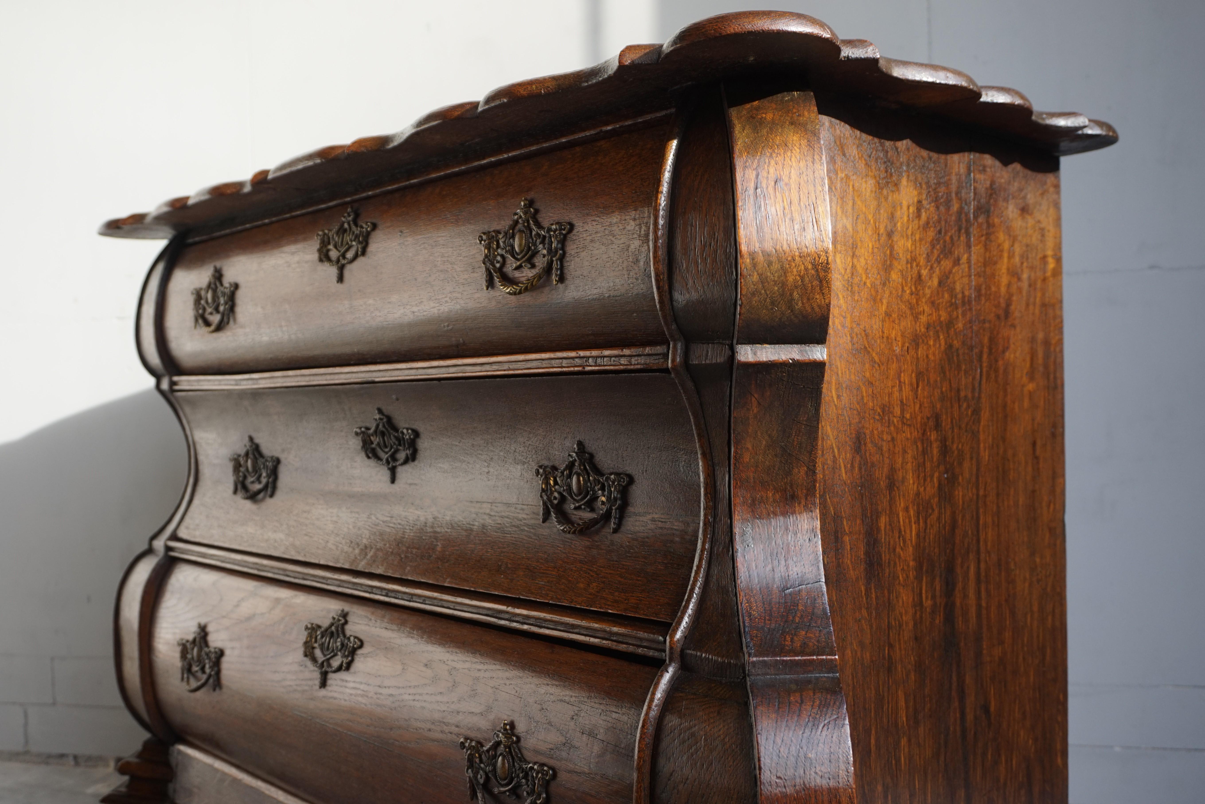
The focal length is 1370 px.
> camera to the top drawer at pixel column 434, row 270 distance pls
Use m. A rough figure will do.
1.5 m
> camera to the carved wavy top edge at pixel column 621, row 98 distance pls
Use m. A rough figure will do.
1.3 m
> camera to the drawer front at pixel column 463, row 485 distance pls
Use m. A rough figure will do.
1.6 m
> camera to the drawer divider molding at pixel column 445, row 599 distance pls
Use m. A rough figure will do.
1.5 m
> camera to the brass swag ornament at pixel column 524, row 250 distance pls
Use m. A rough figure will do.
1.4 m
